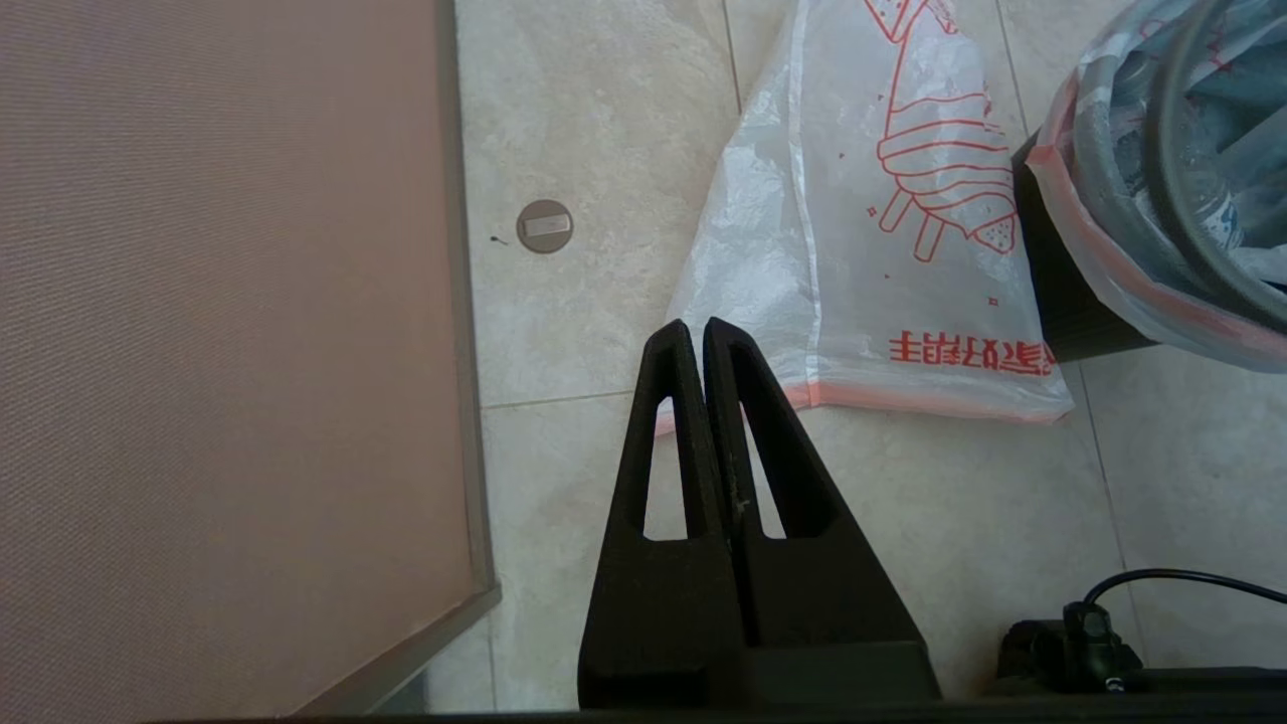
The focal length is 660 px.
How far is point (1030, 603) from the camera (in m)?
0.620
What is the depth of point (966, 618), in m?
0.617
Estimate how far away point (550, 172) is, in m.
0.711
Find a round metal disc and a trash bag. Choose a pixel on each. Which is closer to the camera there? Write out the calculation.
Round metal disc: at (543, 219), depth: about 69.9 cm
Trash bag: at (860, 262), depth: about 57.6 cm
Depths: 57.6 < 69.9
Closer to the camera: trash bag
